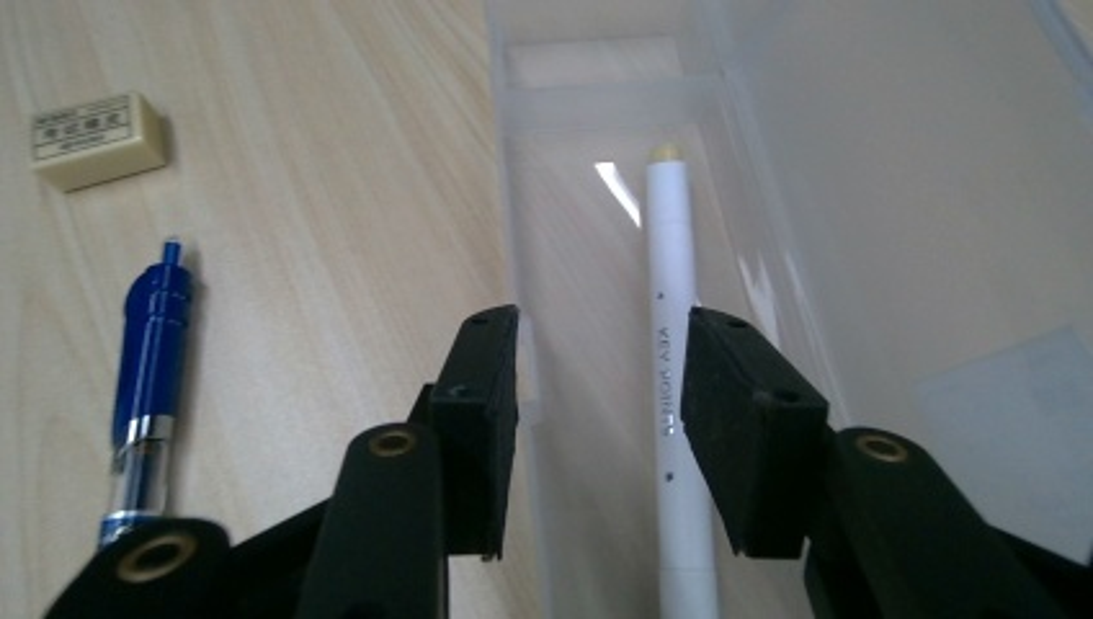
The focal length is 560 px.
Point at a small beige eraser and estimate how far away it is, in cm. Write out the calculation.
Position in the image: (96, 140)
Edges: (87, 105), (104, 181)
Apparent size = √((104 − 87)² + (181 − 105)²) = 78 px
Physical size ≈ 2.3 cm
Distance from the camera = focal length × physical size / apparent size = 560 × 2.3 / 78 = 16.5 cm
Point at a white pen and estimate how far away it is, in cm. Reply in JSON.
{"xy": [689, 568], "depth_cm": 12.6}
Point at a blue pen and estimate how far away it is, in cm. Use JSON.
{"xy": [158, 303], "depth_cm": 14.9}
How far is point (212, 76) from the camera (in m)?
0.194
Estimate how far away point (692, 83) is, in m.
0.187
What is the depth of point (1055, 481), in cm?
9.1
